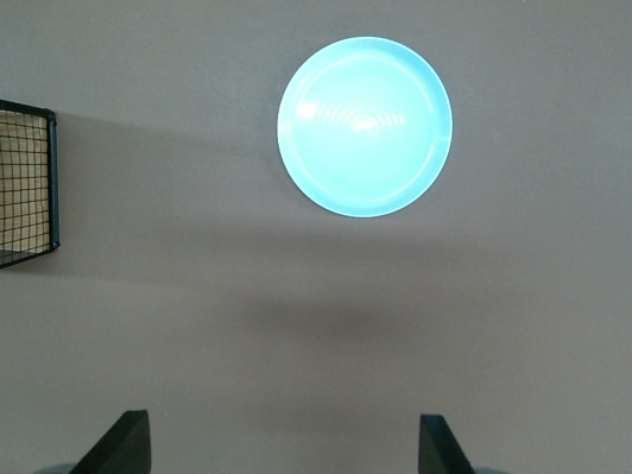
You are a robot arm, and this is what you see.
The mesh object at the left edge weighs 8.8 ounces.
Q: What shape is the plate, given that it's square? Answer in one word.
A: Round
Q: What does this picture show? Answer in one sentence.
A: A round, pale blue plate lies on a plain grey surface, with part of a black-framed wire mesh object at the left edge and two dark gripper fingers at the bottom.
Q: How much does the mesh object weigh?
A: The mesh object weighs 8.8 ounces.
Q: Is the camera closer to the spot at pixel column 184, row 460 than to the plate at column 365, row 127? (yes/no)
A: no
